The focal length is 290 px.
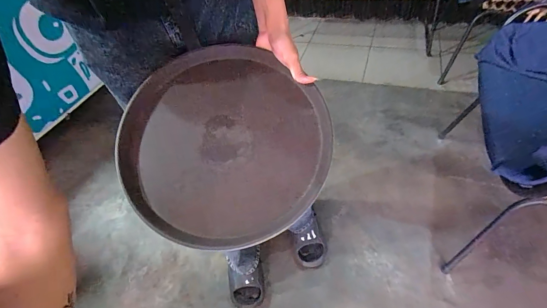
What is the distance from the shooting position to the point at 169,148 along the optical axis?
0.480m

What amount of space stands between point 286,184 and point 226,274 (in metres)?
0.603

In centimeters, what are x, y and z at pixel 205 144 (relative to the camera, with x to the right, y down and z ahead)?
(-11.1, -1.6, 47.9)

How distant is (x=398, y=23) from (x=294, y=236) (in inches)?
56.38

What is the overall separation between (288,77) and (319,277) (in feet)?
2.191

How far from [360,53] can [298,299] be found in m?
1.394

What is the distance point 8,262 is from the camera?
0.904ft

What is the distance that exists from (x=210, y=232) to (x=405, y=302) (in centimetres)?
70.4

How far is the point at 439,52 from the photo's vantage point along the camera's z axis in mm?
1588

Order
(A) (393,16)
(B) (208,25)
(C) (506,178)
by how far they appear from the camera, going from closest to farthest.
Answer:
(B) (208,25) → (C) (506,178) → (A) (393,16)

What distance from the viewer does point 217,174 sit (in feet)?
1.508

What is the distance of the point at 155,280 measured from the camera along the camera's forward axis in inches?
37.23

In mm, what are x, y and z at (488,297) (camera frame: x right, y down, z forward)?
(624, 416, 845)

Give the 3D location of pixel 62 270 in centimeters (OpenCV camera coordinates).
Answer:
(-23.0, 12.6, 31.7)

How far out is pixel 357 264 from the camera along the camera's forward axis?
3.006 feet

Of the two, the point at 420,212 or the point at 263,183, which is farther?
the point at 420,212

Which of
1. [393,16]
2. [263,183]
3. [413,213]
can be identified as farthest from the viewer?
[393,16]

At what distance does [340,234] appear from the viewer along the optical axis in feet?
3.239

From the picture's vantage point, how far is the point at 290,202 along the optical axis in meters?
0.433

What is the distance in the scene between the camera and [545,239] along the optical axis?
92.9 centimetres

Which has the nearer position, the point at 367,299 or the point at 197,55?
the point at 197,55

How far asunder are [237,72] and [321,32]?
1.585 meters
